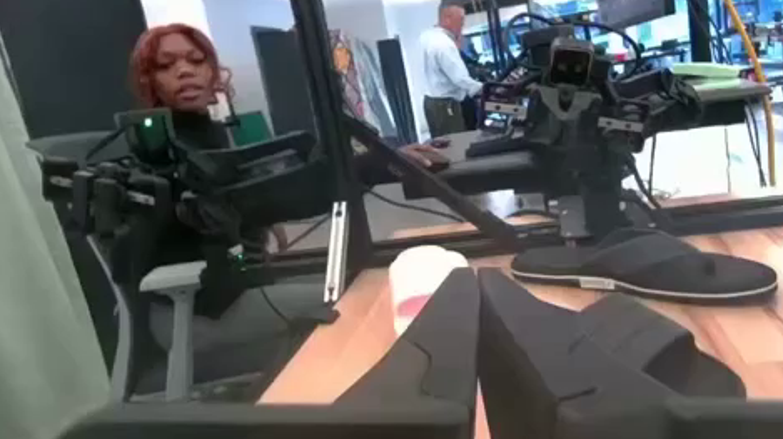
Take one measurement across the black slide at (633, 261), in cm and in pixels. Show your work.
Actual span: about 26.7 cm
Opposite edges: (539, 248), (777, 281)
Apparent span = sqrt((777 - 539)^2 + (281 - 248)^2) = 240 px
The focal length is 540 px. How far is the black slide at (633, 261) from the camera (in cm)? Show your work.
Distance = focal length * actual span / apparent span = 540 * 26.7 / 240 = 60.1 cm
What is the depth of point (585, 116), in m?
0.585
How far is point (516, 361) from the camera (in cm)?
7.5
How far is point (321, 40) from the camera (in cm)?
75.0
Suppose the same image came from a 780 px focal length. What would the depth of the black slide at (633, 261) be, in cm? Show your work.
Distance = focal length * actual span / apparent span = 780 * 26.7 / 240 = 86.8 cm
